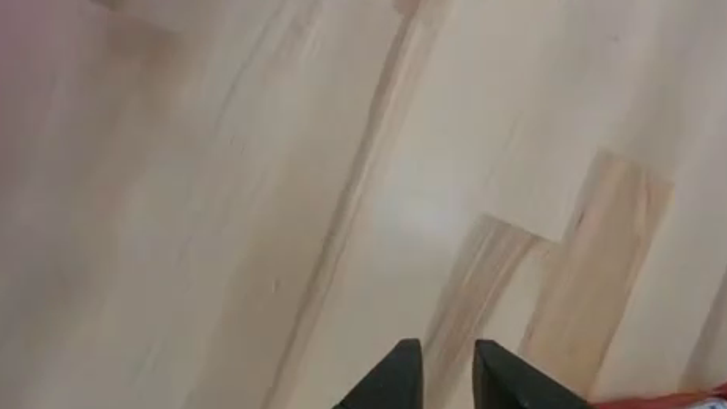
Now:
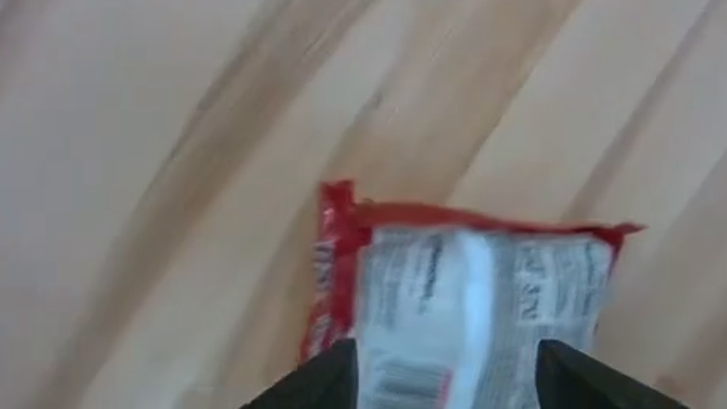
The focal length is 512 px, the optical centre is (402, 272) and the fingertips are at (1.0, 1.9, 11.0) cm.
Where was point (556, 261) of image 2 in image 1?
out of view
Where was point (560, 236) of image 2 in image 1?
[689, 407]
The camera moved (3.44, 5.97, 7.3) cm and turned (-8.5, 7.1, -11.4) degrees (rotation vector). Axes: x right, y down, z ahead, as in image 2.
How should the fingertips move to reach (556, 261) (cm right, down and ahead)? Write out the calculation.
In image 1: out of view, so can't triangulate
Depth by eye ≈ 17.5 cm
Right of the camera = (x − centre x) × depth ÷ focal length = (556 − 402) × 17.5 ÷ 512 = 5.3 cm
Down from the camera = (y − centre y) × depth ÷ focal length = (261 − 272) × 17.5 ÷ 512 = -0.4 cm
From the fingertips = (right, down, depth) − fingertips = (5.3, -0.4, 17.5) − (1.0, 1.9, 11.0) = (4.3, -2.3, 6.5) cm
Between the fingers? no
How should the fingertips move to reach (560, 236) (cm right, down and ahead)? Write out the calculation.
In image 1: (689, 407)
Lens distortion: small
Corrected for the turn = (689, 407) rotated by (8.5, -7.1, 11.4) degrees = (581, 367)
Disparity in y = 367 − 236 = 131 px
Pixels from centre = 367 − 272 = 95 px
Depth = (focal length × move down − pixels from centre × move ahead) ÷ disparity = (512 × 5.97 − 95 × 7.3) ÷ 131 = (3056.64 − 693.5) ÷ 131 = 2363.14 ÷ 131 = 18.0 cm
Right of the camera = (x − centre x) × depth ÷ focal length = (560 − 402) × 18.0 ÷ 512 = 5.6 cm
Down from the camera = (y − centre y) × depth ÷ focal length = (236 − 272) × 18.0 ÷ 512 = -1.3 cm
From the fingertips = (right, down, depth) − fingertips = (5.6, -1.3, 18.0) − (1.0, 1.9, 11.0) = (4.6, -3.2, 7.0) cm
Between the fingers? no
